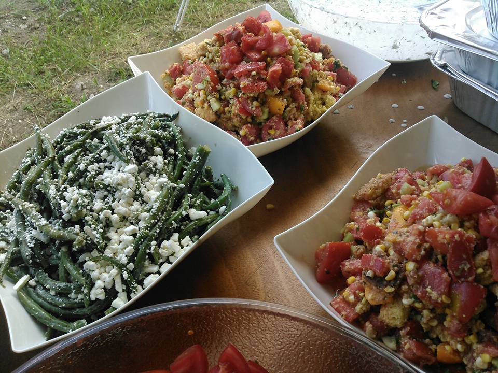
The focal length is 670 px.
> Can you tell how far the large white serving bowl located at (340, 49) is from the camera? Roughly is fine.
36 inches
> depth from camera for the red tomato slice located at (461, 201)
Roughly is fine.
24 inches
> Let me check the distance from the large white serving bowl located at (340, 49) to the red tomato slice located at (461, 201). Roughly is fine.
15 inches
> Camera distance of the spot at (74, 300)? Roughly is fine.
26 inches
